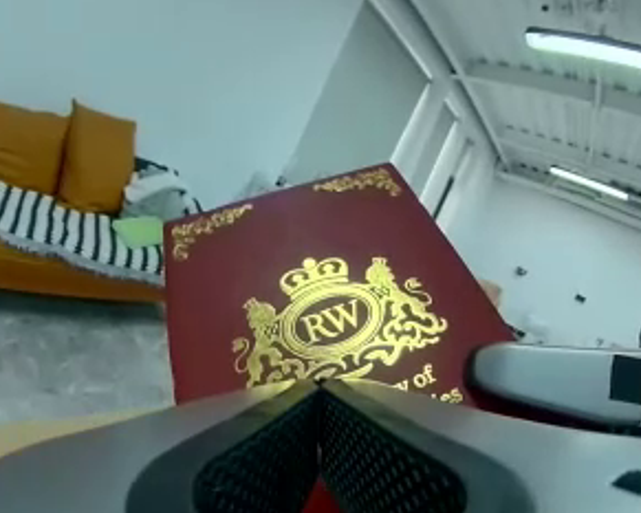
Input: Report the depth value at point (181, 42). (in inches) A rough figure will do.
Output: around 60 in
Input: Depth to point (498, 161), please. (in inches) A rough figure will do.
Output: around 192 in
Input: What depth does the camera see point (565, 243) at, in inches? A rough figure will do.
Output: around 173 in
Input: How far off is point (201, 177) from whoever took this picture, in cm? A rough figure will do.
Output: around 197 cm
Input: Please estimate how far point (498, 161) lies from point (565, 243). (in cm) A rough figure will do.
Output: around 164 cm
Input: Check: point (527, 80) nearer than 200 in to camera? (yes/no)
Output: yes
